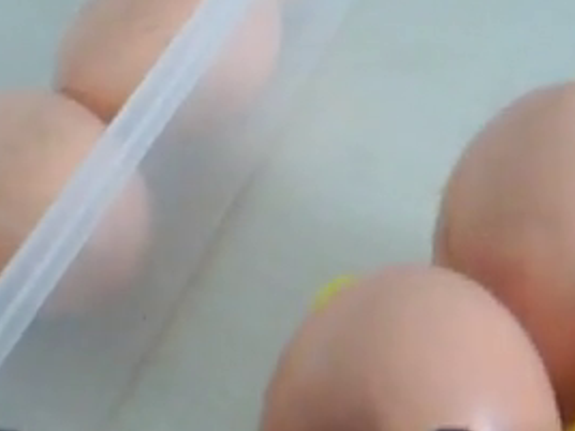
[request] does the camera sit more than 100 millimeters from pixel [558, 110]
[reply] yes
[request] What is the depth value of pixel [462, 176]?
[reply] That's 188 millimeters.
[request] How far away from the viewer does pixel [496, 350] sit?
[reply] Around 149 millimeters.
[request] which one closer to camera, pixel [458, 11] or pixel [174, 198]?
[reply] Pixel [174, 198], by the look of it.
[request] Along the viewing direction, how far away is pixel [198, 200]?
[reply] Looks like 238 millimeters.
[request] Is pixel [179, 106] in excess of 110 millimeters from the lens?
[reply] yes
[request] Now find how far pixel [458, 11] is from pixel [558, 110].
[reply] Around 125 millimeters, point to point.
